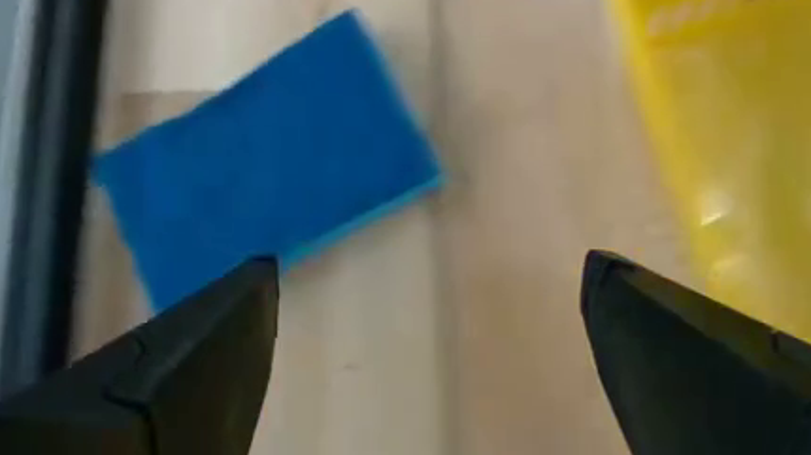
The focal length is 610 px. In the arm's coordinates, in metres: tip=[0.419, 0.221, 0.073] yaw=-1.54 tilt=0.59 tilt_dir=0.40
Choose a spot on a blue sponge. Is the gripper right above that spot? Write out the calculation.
Blue sponge: pixel (264, 180)
Going straight down, the gripper lands at: (475, 283)
Offset right in the image ≈ -0.061 m
Offset up in the image ≈ 0.031 m
Image right, in the arm's axes = (cos(yaw), sin(yaw)) = (cos(-1.54), sin(-1.54)) = (0.031, -1.000)
Image up, in the arm's axes = (-sin(yaw), cos(yaw)) = (1.000, 0.031)
Move = offset right · image right + offset up · image up = -0.061 · (0.031, -1.000) + 0.031 · (1.000, 0.031) = (0.029, 0.062) m
Target = tip + move = (0.419, 0.221) + (0.029, 0.062) = (0.448, 0.283) m
Length of the move = √(0.029² + 0.062²) = 0.068 m
Lined up (within 0.02 m)? 0.068 ≥ 0.02, so no
